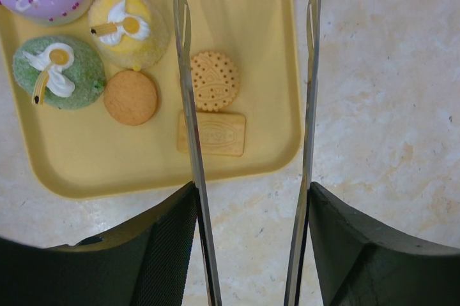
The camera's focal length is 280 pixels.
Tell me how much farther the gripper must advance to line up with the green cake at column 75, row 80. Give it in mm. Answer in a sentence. Projected onto the approach axis, the distance from the fingertips to the green cake at column 75, row 80 comes to 82 mm.
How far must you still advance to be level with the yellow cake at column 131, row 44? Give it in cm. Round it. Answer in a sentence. The forward offset of the yellow cake at column 131, row 44 from the gripper's fingertips along the tool axis is 10 cm.
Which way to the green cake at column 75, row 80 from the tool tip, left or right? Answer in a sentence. To reach the green cake at column 75, row 80, the hand has to go left.
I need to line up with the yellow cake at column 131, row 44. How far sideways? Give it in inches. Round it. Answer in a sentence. The lateral move that lines the hand up with the yellow cake at column 131, row 44 is 3 in left.
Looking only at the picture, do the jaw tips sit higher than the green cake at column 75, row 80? No.
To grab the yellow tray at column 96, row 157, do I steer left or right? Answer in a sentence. Relative to the end effector, the yellow tray at column 96, row 157 falls on the left.
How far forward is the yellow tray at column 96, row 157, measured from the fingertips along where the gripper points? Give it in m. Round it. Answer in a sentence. Along the tool axis, the yellow tray at column 96, row 157 sits beyond the tool tip by 0.06 m.
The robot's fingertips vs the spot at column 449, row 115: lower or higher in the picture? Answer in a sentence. In the picture, the robot's fingertips appear lower than the spot at column 449, row 115.
